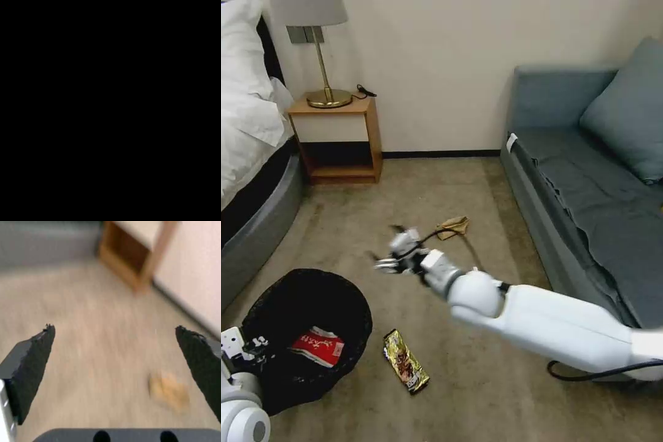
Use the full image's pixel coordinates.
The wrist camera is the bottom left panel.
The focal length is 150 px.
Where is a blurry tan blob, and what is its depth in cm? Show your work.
Location: (170, 391)
Endpoints: (147, 378), (189, 400)
Apparent size = √((189 - 147)² + (400 - 378)²) = 47 px
Physical size ≈ 20.7 cm
Distance from the camera = focal length · physical size / apparent size = 150 · 20.7 / 47 = 66.1 cm
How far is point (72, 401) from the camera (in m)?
0.47
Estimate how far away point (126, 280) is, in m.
1.08
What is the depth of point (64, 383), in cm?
48.7
